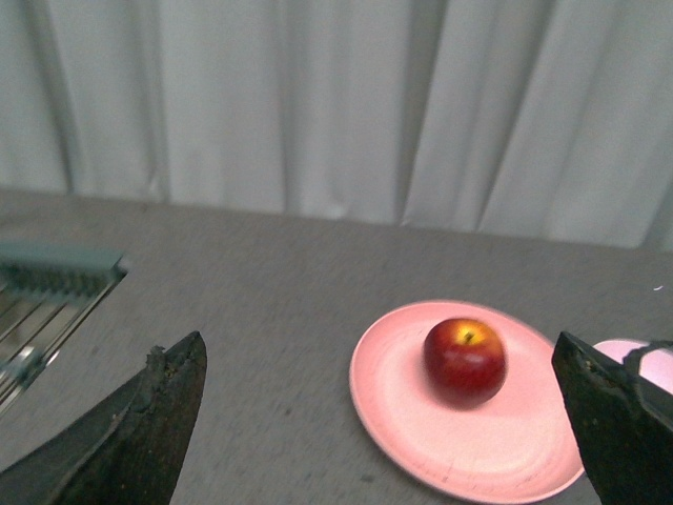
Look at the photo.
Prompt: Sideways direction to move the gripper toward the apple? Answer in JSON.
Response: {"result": "right"}

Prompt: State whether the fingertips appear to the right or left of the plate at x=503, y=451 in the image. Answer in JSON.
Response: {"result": "left"}

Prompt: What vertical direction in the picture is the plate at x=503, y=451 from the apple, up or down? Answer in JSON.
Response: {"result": "down"}

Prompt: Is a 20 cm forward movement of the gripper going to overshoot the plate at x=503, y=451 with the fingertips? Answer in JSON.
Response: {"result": true}

